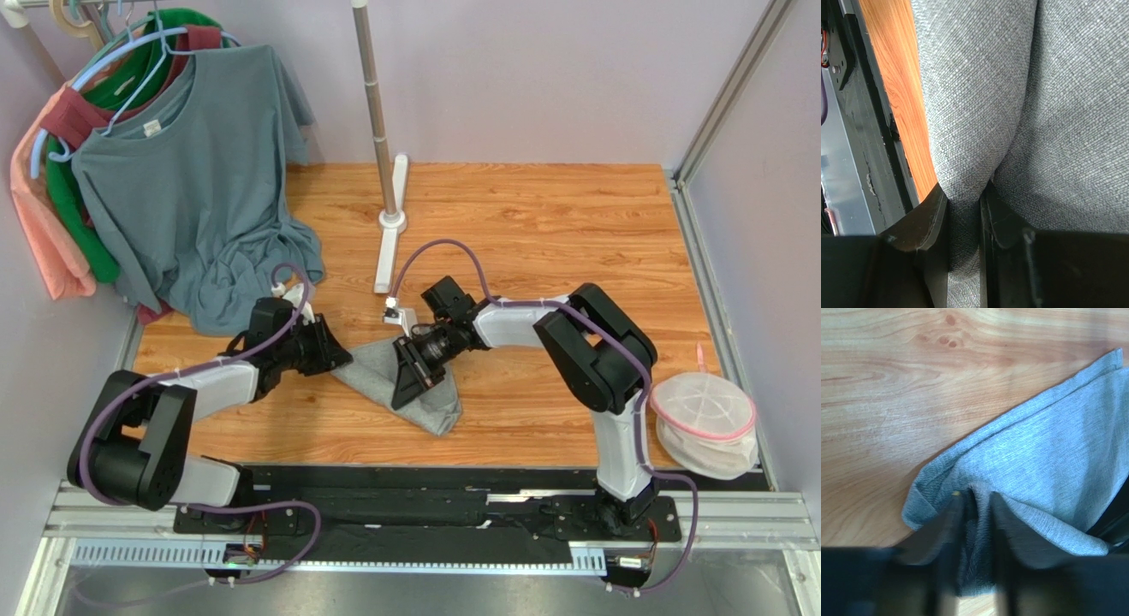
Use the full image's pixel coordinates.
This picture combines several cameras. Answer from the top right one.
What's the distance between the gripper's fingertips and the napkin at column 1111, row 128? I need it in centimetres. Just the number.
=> 8.1
